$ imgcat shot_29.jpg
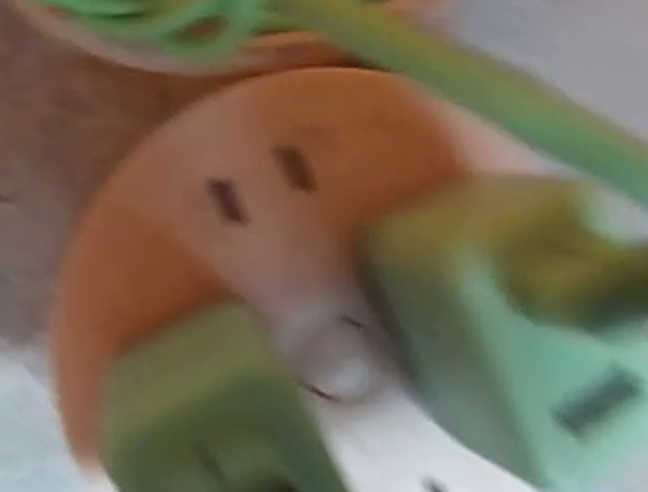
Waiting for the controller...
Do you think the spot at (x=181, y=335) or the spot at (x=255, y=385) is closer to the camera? the spot at (x=255, y=385)
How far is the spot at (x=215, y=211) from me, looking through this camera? roughly 13.7 cm
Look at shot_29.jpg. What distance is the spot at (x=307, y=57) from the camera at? roughly 15.7 cm
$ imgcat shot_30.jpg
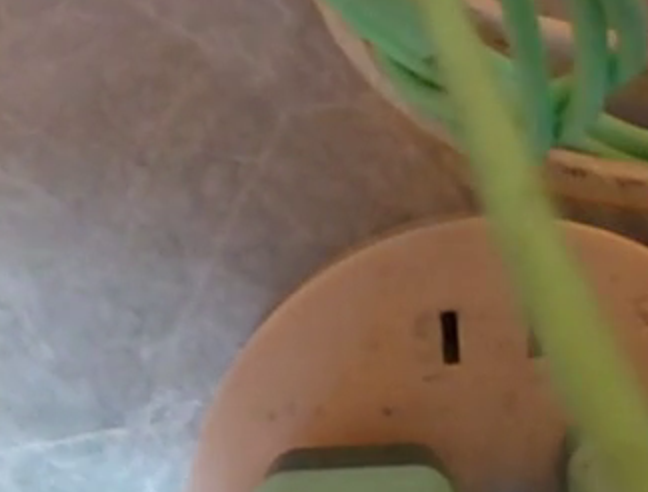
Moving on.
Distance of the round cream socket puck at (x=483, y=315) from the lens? roughly 12.2 cm
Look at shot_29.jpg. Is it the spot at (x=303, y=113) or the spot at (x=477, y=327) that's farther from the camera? the spot at (x=303, y=113)
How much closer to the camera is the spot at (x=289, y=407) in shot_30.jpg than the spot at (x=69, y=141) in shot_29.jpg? 3.5 cm
